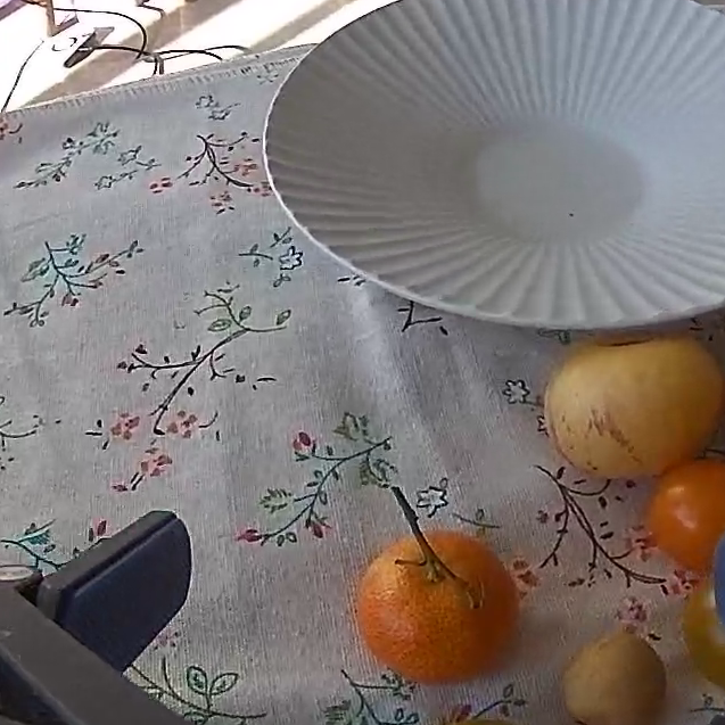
The real width of the stemmed tangerine is roughly 3.9 cm.
The white ribbed plate near (x=363, y=146) and the stemmed tangerine near (x=437, y=603) sit about 18.1 cm from each other.
Comparing the floral cloth with the stemmed tangerine, the object at greater depth is the floral cloth.
